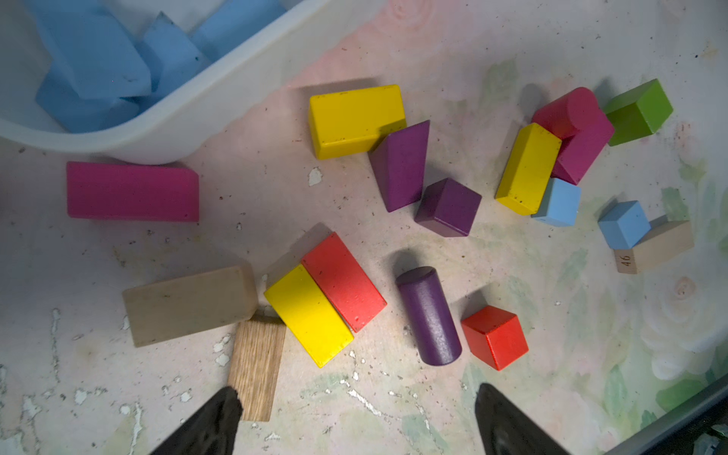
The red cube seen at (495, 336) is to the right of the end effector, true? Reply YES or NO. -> YES
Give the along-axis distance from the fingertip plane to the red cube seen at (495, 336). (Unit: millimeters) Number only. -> 70
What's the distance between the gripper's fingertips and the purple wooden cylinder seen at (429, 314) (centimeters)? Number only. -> 8.8
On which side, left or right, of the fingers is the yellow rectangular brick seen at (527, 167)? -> right
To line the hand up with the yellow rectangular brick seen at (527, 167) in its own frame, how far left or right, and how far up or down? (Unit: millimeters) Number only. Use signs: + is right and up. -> (132, 49)
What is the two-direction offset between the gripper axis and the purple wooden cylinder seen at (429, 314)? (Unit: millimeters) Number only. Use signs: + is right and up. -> (48, -27)
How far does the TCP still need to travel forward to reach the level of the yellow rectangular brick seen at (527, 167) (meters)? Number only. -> 0.137
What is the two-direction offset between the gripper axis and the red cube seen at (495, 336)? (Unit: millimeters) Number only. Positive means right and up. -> (98, -48)
